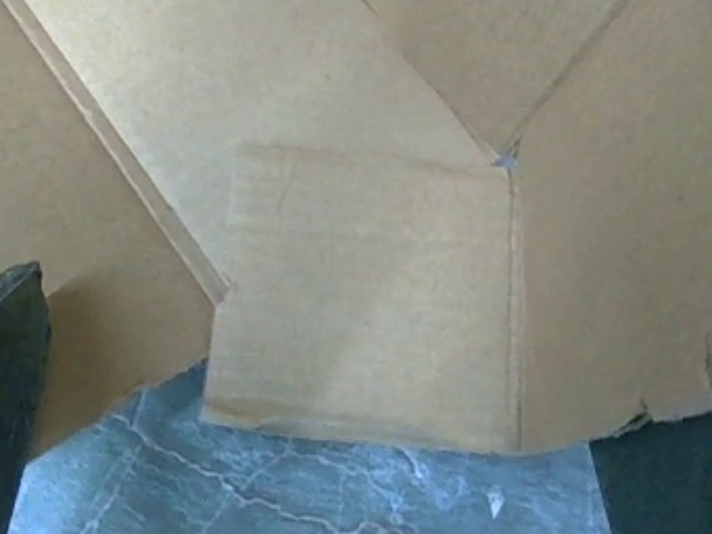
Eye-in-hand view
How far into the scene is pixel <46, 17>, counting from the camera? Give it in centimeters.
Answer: It's roughly 19 centimeters from the lens.
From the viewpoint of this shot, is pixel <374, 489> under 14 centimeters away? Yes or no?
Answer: no
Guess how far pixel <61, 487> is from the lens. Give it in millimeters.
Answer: 173 millimeters from the camera.
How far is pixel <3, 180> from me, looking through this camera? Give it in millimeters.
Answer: Approximately 173 millimeters.
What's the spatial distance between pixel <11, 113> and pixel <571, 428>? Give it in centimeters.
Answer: About 12 centimeters, straight-line.
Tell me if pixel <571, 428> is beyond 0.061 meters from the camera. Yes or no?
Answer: yes
